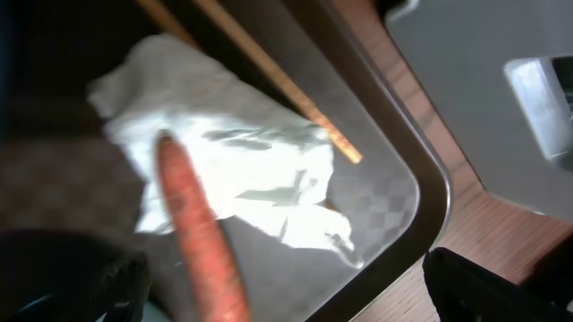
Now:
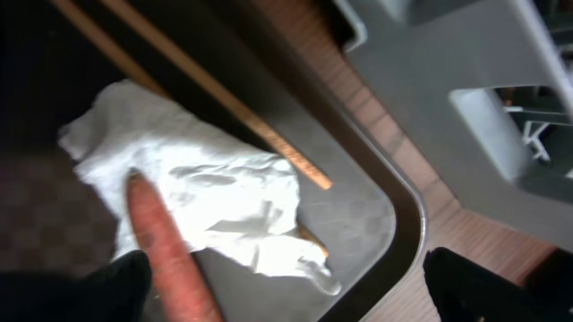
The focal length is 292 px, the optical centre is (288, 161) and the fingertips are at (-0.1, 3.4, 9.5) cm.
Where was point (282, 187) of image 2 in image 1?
[318, 156]
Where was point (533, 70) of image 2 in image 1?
out of view
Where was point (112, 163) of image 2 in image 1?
[143, 123]
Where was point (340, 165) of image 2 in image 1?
[371, 139]
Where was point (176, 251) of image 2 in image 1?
[205, 217]
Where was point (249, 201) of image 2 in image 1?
[281, 169]
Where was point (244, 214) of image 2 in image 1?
[274, 183]
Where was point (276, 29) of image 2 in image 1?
out of view
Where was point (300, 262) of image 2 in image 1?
[326, 235]
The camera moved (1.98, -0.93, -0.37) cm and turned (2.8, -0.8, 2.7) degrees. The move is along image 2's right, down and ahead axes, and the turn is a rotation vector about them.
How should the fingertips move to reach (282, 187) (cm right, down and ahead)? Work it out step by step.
In image 1: (318, 156)
Lens distortion: small
Corrected for the turn = (318, 156) rotated by (-2.8, 0.8, -2.7) degrees = (322, 169)
Disparity in x = 322 - 282 = 40 px
Pixels from centre = 322 - 288 = 34 px
Depth = (focal length * move right - pixels from centre * move ahead) / disparity = (292 * 1.98 - 34 * (-0.37)) / 40 = (578.16 - (-12.58)) / 40 = 590.74 / 40 = 14.8 cm
Right of the camera = (x - centre x) * depth / focal length = (282 - 288) * 14.8 / 292 = -0.3 cm
Down from the camera = (y - centre y) * depth / focal length = (187 - 161) * 14.8 / 292 = 1.3 cm
From the fingertips = (right, down, depth) - fingertips = (-0.3, 1.3, 14.8) - (-0.1, 3.4, 9.5) = (-0.2, -2.1, 5.3) cm
Would the fingertips close on that exact spot? no
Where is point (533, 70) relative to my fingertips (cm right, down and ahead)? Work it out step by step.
In image 1: out of view, so can't triangulate
Depth by eye ~ 8.3 cm
Right of the camera = (x - centre x) * depth / focal length = (533 - 288) * 8.3 / 292 = 7.0 cm
Down from the camera = (y - centre y) * depth / focal length = (70 - 161) * 8.3 / 292 = -2.6 cm
From the fingertips = (right, down, depth) - fingertips = (7.0, -2.6, 8.3) - (-0.1, 3.4, 9.5) = (7.1, -6.0, -1.2) cm
Would the fingertips close on that exact spot? no
